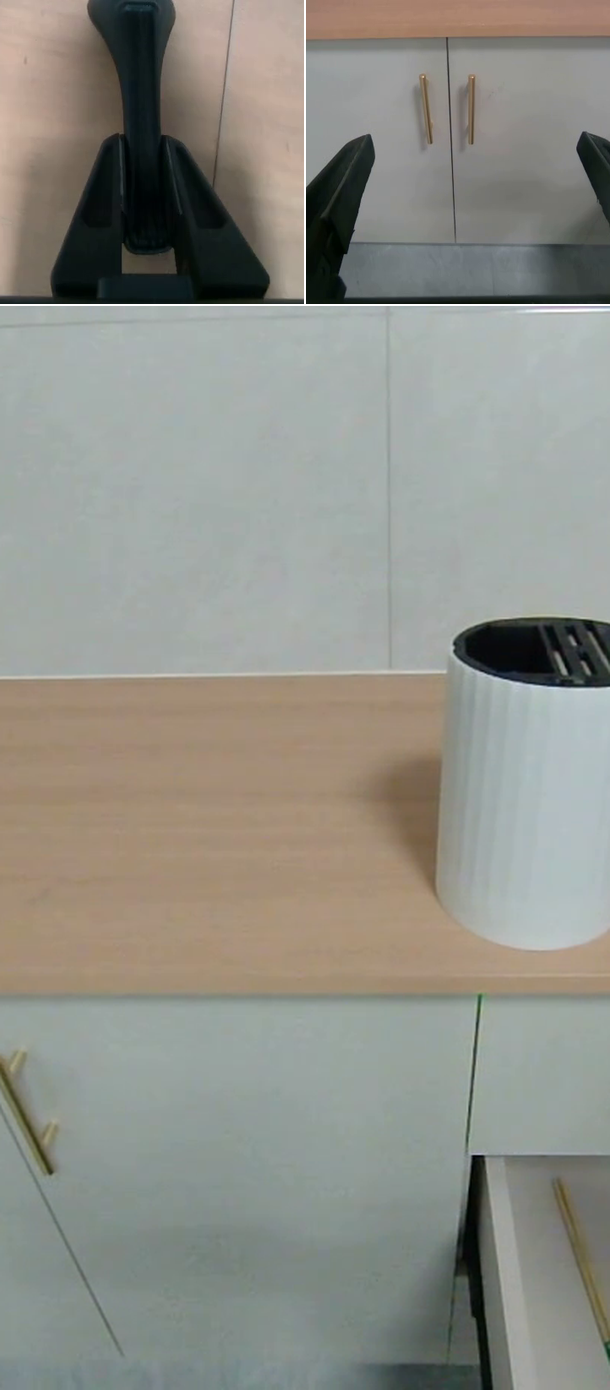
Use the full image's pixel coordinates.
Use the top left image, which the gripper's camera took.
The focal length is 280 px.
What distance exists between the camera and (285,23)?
0.204 m

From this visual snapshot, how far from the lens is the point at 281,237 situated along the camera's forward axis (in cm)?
14.7

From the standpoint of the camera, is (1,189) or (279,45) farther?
(279,45)

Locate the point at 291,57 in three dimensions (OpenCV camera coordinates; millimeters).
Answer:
(91, -63, 192)

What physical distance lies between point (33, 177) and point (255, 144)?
125mm

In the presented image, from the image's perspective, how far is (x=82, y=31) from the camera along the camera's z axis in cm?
17.1

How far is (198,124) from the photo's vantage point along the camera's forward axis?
16.5cm

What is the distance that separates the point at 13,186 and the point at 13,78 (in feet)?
0.215

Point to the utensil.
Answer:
(138, 93)

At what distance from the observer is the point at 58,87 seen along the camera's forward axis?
0.159 meters

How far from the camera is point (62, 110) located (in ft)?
0.512

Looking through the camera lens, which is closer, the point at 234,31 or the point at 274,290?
the point at 274,290

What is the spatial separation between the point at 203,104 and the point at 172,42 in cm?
4.8

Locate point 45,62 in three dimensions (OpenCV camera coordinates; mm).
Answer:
(-65, -54, 162)

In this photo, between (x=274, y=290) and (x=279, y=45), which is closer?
(x=274, y=290)

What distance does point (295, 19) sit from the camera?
206 millimetres

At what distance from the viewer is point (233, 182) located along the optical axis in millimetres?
154

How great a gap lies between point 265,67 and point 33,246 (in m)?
0.175
